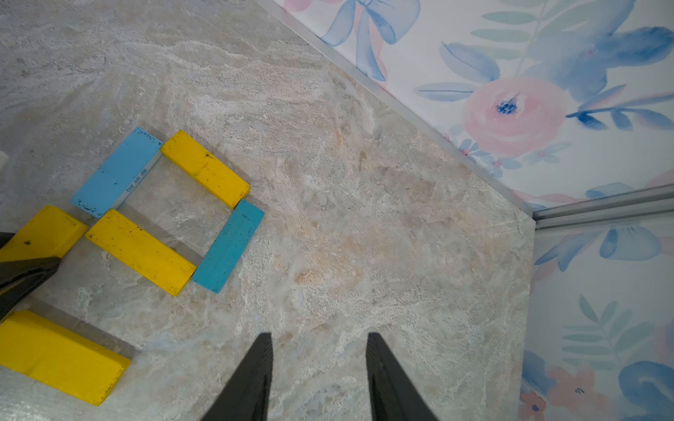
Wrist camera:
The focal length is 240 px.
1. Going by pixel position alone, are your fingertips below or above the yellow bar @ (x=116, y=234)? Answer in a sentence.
In the image, the fingertips are below the yellow bar @ (x=116, y=234).
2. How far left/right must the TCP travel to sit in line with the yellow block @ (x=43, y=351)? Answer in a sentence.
Measured left/right from the fingertips, the yellow block @ (x=43, y=351) sits 8.6 inches to the left.
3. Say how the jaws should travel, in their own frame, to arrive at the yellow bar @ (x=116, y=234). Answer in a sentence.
The gripper should go 7.4 inches to the left, 1.0 inches down and 4.6 inches forward.
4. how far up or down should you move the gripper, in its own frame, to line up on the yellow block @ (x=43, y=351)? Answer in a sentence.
In the tool frame, the up-or-down offset from the tool line to the yellow block @ (x=43, y=351) is 3.3 inches down.
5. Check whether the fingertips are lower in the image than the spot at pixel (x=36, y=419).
No.
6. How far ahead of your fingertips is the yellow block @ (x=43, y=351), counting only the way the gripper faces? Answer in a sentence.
The forward distance from the fingertips along the approach axis to the yellow block @ (x=43, y=351) is 2.1 inches.
